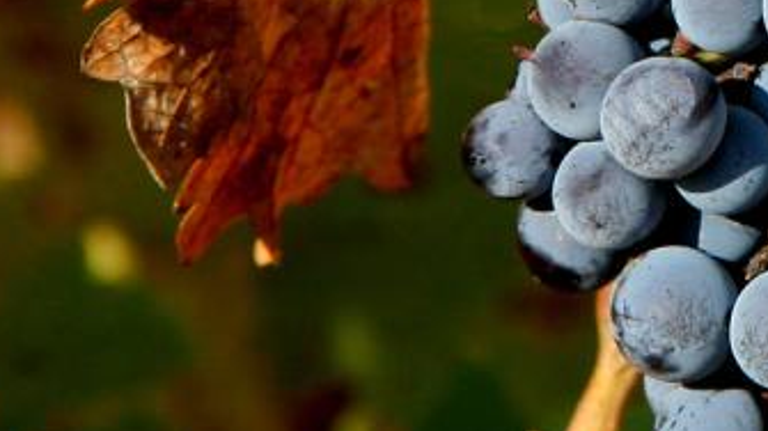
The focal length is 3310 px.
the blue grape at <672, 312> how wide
About 0.013 m.
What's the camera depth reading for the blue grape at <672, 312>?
About 0.317 m.
